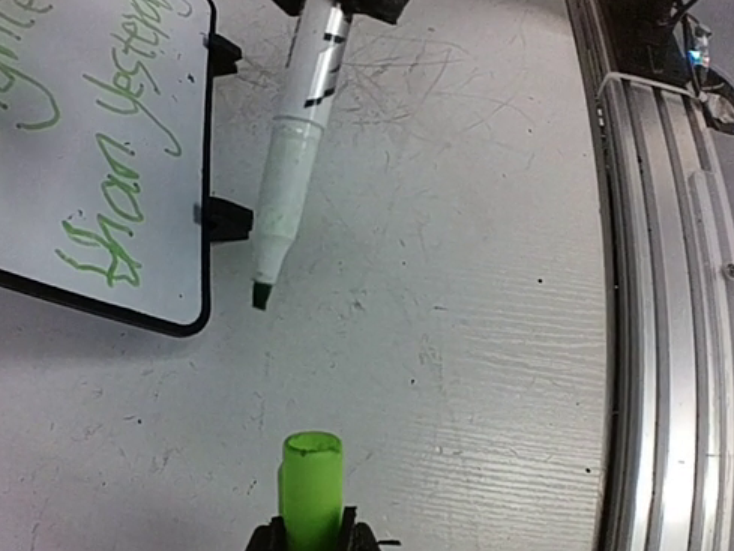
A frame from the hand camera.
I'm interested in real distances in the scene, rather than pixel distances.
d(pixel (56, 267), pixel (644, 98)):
425 mm.
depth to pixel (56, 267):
188 mm.
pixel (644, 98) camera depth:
363 mm.
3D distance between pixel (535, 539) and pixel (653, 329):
140 mm.
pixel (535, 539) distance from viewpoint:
233 mm.
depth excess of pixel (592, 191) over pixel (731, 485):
99 mm.
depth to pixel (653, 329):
276 mm.
